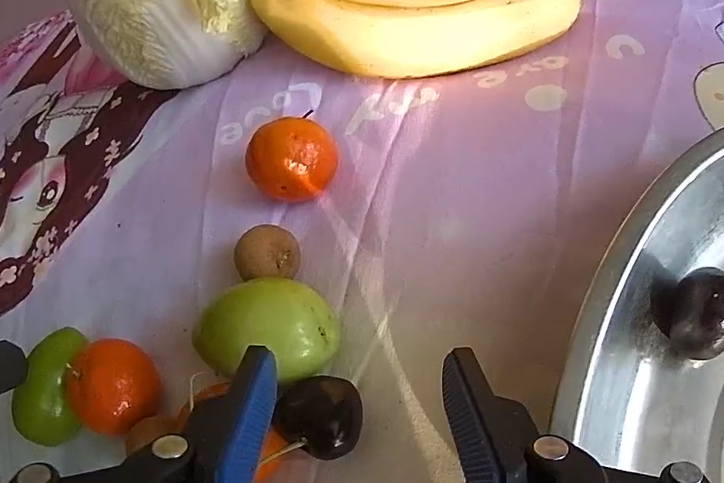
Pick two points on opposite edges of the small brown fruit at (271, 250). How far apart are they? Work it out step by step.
Physical size ≈ 2.5 cm
Endpoints: (233, 253), (300, 249)
Size in the image = √((300 - 233)² + (253 - 249)²) = 67 px
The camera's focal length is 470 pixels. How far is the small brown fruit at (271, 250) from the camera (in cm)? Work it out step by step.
Distance from the camera = focal length · physical size / size in the image = 470 · 2.5 / 67 = 17.5 cm
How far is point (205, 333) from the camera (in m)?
0.157
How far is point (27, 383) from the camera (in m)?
0.163
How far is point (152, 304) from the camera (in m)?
0.196
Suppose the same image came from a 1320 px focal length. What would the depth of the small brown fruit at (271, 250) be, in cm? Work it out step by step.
Distance from the camera = focal length · physical size / size in the image = 1320 · 2.5 / 67 = 49.3 cm
